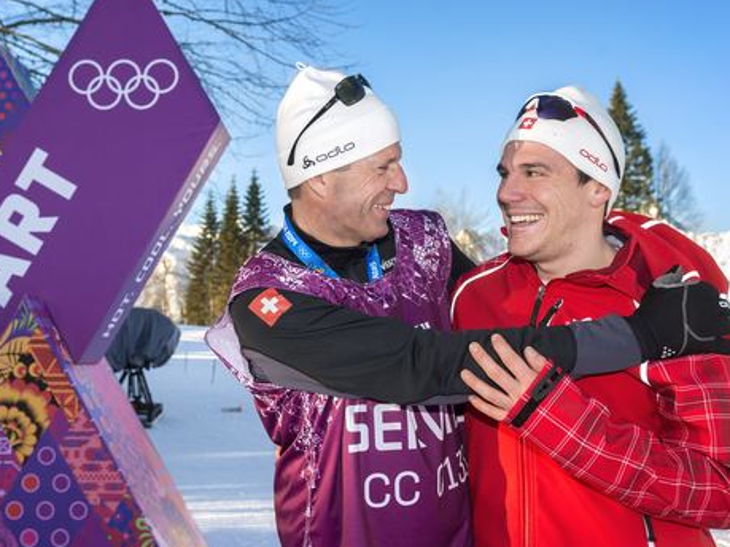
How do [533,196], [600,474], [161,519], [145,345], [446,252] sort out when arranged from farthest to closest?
[145,345] > [161,519] > [446,252] > [533,196] > [600,474]

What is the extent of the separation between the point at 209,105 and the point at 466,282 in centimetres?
210

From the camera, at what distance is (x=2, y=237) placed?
3.98 metres

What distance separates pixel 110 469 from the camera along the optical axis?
147 inches

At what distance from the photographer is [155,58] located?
4031mm

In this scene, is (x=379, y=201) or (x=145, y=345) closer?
(x=379, y=201)

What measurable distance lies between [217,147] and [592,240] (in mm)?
2436

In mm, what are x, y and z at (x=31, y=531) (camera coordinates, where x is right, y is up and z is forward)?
(-1561, -1208, 3700)

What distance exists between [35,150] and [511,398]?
3.05 meters

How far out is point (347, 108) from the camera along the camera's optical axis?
2410 millimetres

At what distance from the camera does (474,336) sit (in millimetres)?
2011

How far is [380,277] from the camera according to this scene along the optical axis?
93.2 inches

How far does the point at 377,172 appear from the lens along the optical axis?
2.42m

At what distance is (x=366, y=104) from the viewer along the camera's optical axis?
245 centimetres

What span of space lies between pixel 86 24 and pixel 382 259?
250 cm

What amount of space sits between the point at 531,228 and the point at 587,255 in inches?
7.2

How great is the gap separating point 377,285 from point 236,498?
4717mm

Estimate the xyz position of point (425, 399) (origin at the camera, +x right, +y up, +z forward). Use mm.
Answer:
(150, -314, 2002)

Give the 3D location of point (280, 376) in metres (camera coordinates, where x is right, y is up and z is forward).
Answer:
(-0.22, -0.27, 2.13)

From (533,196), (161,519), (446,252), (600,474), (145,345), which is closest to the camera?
(600,474)

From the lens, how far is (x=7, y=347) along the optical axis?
3.82m

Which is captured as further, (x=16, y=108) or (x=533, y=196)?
(x=16, y=108)

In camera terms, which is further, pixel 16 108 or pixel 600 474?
pixel 16 108
